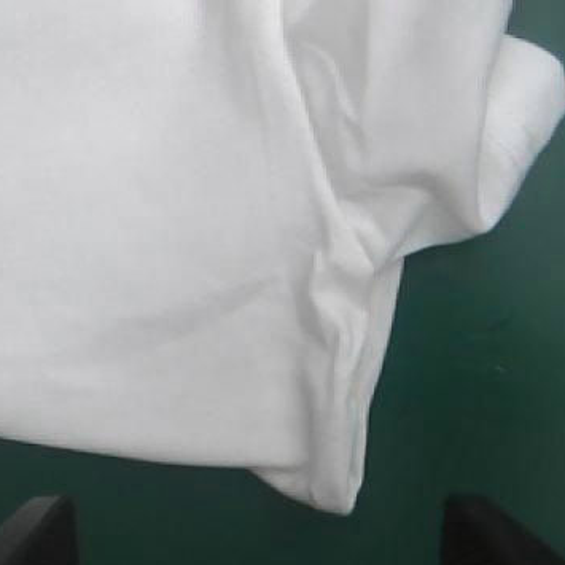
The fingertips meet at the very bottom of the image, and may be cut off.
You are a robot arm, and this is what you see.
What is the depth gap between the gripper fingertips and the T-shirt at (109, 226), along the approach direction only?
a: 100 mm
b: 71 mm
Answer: a
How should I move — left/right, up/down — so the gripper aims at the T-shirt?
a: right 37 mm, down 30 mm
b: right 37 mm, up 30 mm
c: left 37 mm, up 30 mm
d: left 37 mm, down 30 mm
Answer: c
